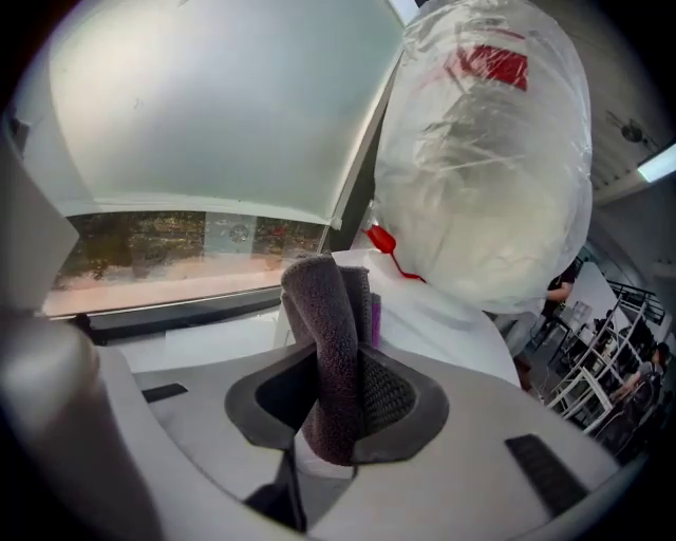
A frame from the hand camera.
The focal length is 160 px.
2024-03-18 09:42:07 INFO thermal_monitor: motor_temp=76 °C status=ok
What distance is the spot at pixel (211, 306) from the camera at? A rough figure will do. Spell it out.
forty-nine centimetres

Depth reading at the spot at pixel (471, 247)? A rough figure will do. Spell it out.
eleven centimetres

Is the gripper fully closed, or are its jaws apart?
Its jaws are apart

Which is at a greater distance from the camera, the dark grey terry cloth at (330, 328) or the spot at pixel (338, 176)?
the spot at pixel (338, 176)

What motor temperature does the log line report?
76 °C

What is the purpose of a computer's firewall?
It filters network traffic to block unwanted or unauthorised connections.

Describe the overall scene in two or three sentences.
A wide-angle camera looks past a gripper towards a white surface beside a window with a pale blind partly lowered. Cloth and a clear plastic item with red details are in view ahead. On the right, the room stretches back with people, metal frames and a ceiling light.

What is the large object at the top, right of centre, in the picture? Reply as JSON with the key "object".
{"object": "clear plastic bag"}

